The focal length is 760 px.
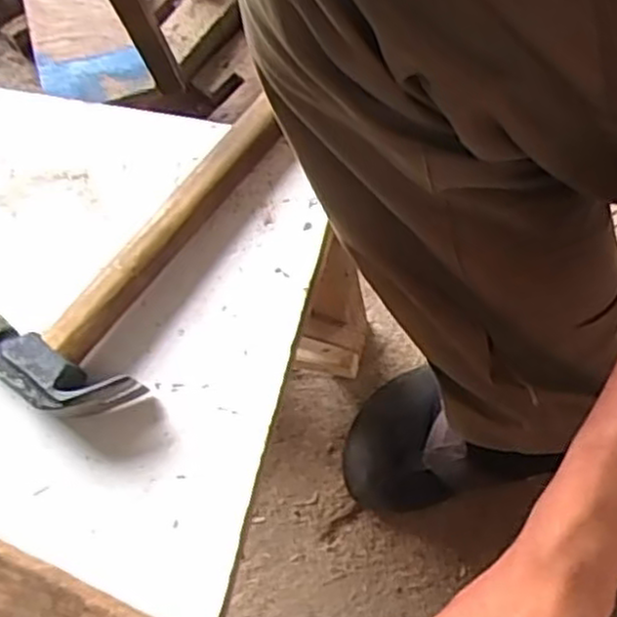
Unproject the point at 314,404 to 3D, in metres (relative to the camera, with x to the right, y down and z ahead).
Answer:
(0.007, 0.084, 0.668)

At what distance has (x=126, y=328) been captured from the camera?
0.42m

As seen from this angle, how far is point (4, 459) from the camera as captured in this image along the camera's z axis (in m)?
0.41

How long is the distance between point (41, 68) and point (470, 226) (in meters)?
0.55

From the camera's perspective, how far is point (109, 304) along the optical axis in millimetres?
412

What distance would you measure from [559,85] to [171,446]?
0.26 meters

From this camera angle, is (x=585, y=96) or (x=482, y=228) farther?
(x=482, y=228)

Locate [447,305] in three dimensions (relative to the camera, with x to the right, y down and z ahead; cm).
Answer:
(8.0, -0.2, 43.0)

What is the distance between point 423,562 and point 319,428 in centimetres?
14.2

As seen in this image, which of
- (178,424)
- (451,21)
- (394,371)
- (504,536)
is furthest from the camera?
(394,371)

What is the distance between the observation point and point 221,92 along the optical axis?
0.79m

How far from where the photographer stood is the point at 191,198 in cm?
42.5

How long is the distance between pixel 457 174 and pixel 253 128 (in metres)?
0.15

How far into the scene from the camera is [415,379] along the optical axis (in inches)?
25.11

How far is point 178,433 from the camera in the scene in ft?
1.32

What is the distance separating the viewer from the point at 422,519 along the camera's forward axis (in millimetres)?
622

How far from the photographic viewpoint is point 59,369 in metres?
0.40

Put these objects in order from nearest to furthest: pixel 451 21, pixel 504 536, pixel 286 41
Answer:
pixel 451 21
pixel 286 41
pixel 504 536

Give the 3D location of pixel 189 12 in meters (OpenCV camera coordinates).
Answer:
(-0.116, -0.298, 0.784)

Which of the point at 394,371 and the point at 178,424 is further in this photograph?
the point at 394,371

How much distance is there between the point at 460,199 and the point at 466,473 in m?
0.29

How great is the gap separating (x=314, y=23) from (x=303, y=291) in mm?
168
